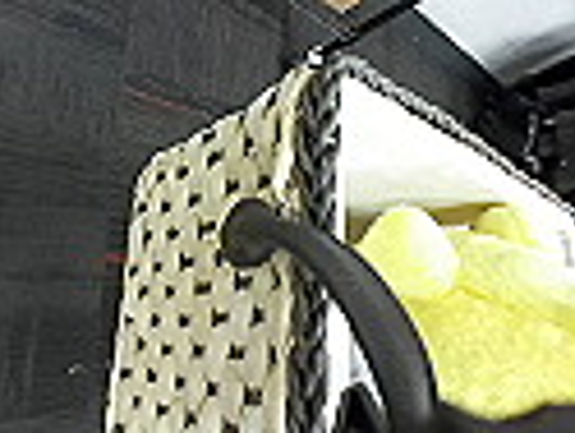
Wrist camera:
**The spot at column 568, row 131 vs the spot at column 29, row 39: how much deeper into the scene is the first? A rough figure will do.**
0.6 m, approximately.

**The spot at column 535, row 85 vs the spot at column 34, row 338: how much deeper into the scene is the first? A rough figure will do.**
0.9 m, approximately.

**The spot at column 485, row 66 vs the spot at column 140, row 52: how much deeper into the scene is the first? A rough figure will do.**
0.9 m, approximately.

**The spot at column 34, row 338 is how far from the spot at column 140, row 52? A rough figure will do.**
I get 0.6 m.

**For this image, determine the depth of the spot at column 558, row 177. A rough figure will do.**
About 1.3 m.

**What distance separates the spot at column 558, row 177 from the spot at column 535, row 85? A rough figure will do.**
I get 0.4 m.

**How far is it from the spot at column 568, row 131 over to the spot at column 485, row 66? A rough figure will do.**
0.6 m or so.

